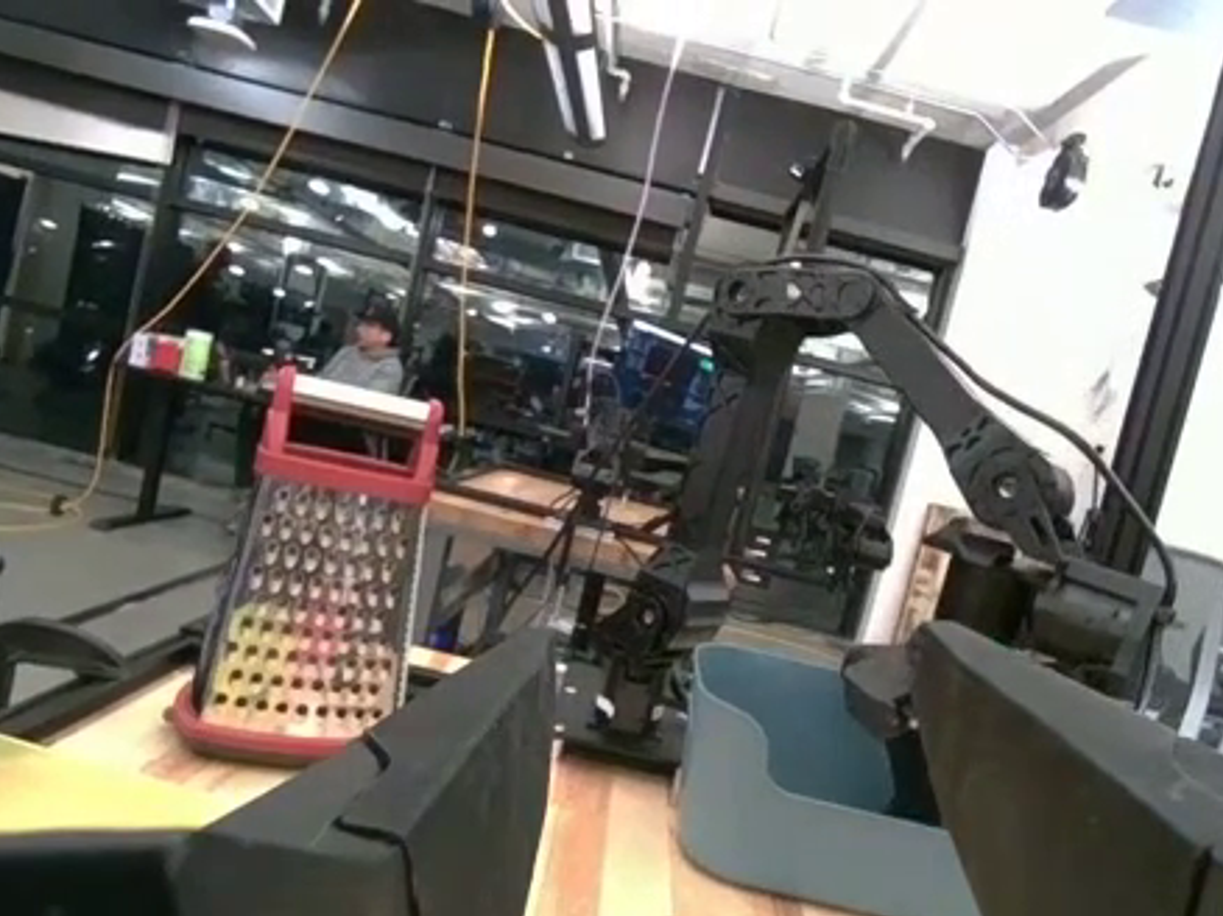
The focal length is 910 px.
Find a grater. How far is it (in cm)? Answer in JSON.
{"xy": [302, 674], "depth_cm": 60.5}
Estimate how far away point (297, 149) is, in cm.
462.7
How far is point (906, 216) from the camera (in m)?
4.846
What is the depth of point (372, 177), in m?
4.652
